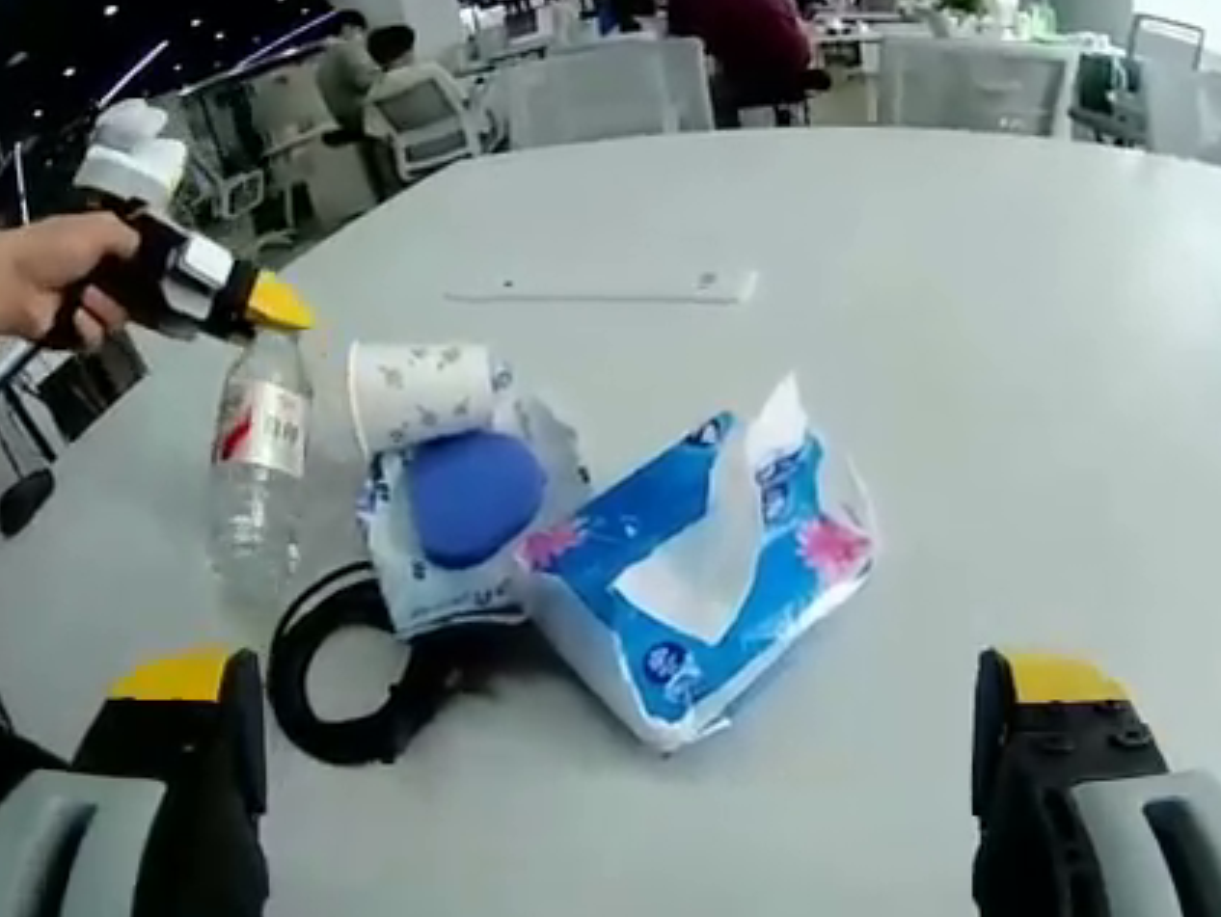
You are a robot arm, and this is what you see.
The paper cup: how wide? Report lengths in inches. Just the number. 2.3
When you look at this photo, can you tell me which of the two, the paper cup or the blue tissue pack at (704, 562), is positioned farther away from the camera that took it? paper cup
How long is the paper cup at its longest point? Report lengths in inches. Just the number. 3.4
